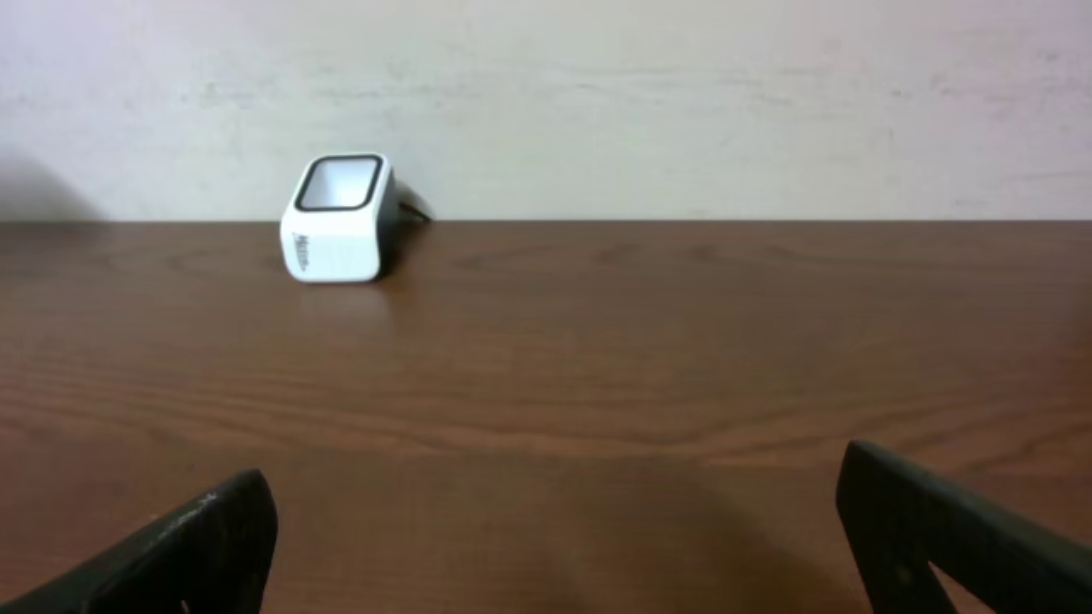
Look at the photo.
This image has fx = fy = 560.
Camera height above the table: 24 centimeters
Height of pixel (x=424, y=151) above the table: 8 centimeters
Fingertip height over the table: 16 centimeters
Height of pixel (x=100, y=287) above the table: 0 centimeters
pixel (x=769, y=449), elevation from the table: 0 centimeters
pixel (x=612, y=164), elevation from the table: 6 centimeters
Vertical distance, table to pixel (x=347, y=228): 5 centimeters
